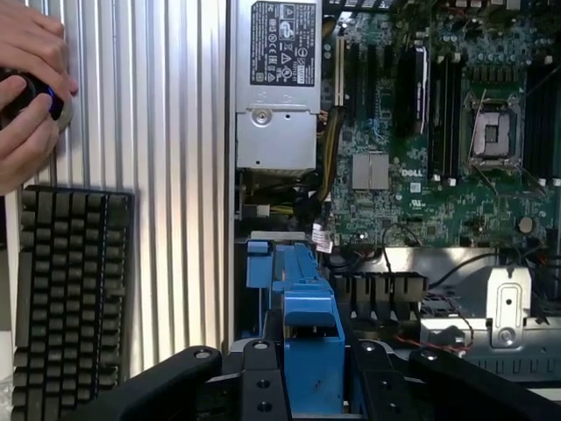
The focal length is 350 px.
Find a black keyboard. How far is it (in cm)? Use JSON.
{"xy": [74, 240], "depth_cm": 39.8}
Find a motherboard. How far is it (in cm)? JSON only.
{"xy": [449, 91], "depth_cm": 41.9}
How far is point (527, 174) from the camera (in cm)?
41.3
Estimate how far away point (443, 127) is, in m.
0.398
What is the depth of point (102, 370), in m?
0.415
